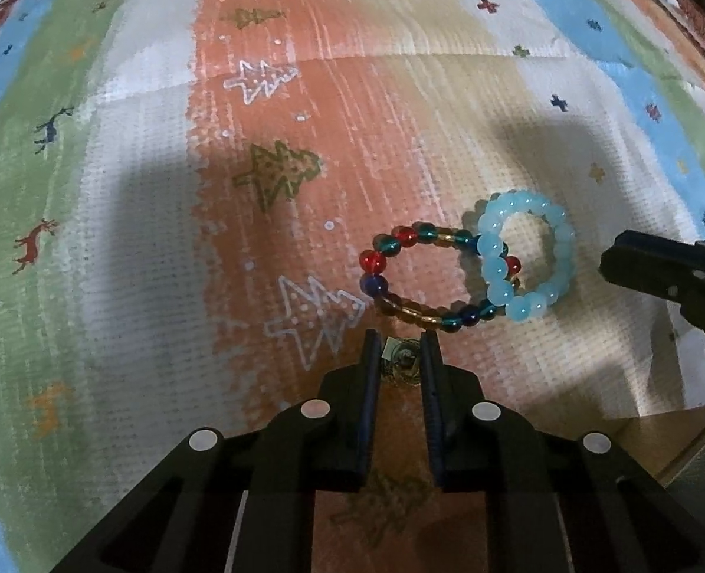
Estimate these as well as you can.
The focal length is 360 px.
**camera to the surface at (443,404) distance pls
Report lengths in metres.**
Approx. 0.081 metres.

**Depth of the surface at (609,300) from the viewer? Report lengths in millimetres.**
Approx. 163 millimetres.

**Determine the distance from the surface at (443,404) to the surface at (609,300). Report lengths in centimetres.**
Approx. 14.5 centimetres.

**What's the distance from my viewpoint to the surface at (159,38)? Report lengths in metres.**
Approx. 0.179 metres.

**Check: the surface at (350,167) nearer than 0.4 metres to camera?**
Yes.

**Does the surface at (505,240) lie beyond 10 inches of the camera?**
No.

